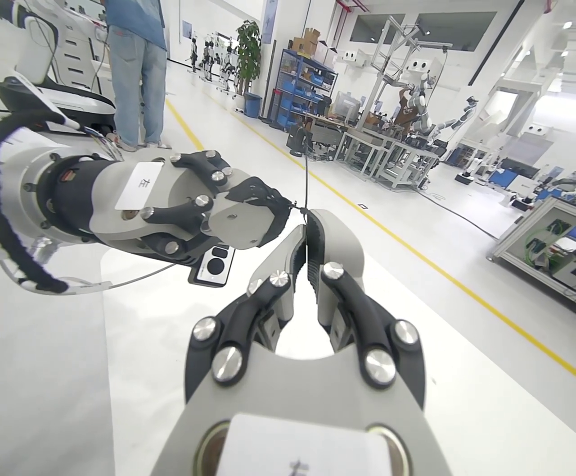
Question: How much more distant than pixel 259,148 is pixel 215,43?
Answer: 7.0 feet

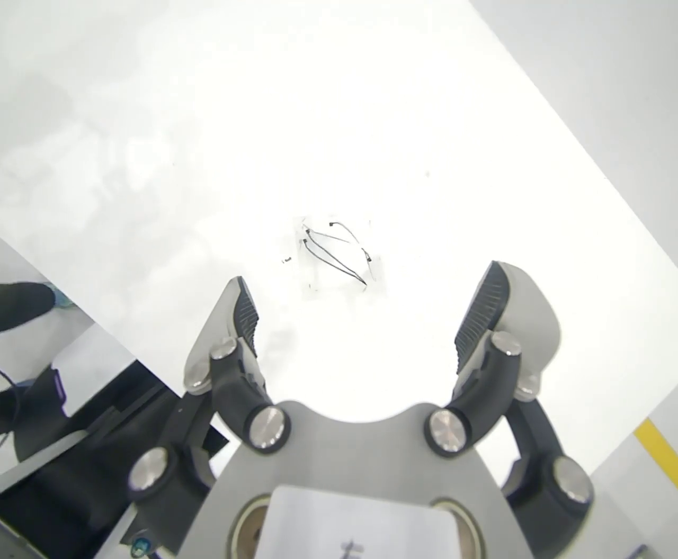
Question: How much more distant than pixel 493,297 is pixel 509,246?
Answer: 0.7 feet

